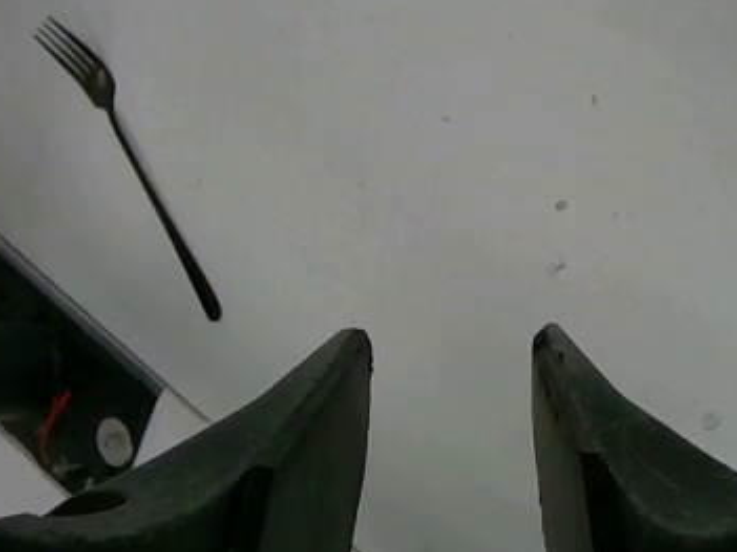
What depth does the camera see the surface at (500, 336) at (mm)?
375 millimetres
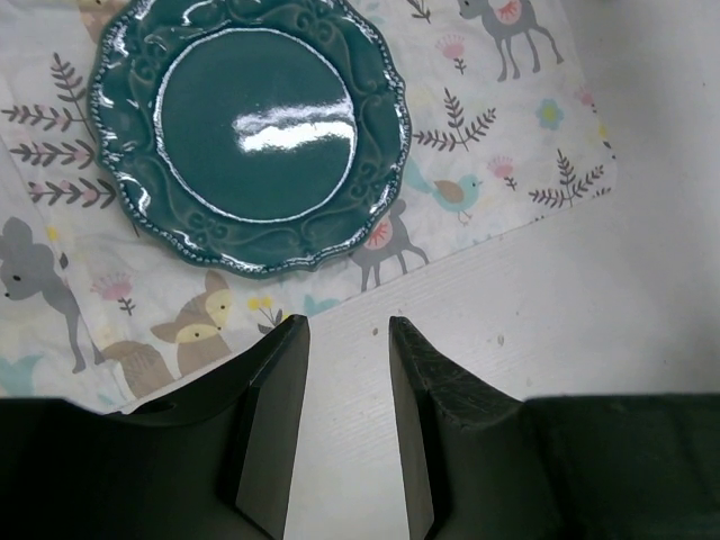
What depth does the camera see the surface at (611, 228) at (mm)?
389 millimetres
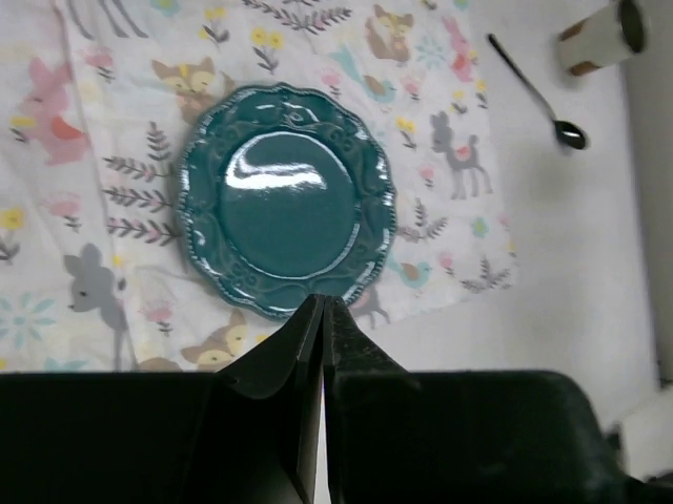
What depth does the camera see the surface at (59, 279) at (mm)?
285 millimetres
